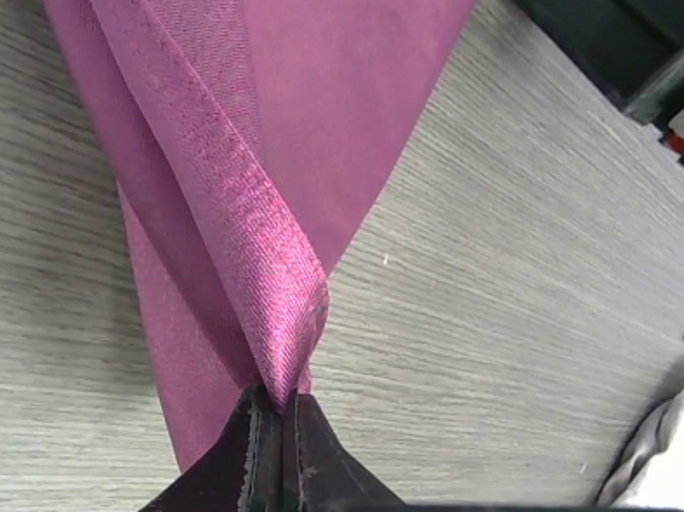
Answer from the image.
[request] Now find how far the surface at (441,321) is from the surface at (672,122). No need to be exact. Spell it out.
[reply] five inches
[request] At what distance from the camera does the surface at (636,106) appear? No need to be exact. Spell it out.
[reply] nine inches
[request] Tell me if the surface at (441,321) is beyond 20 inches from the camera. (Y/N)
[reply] N
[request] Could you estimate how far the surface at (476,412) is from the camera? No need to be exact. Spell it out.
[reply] fourteen inches
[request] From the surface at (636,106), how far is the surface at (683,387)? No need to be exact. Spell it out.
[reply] fifteen inches
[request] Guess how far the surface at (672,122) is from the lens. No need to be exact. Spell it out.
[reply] nine inches
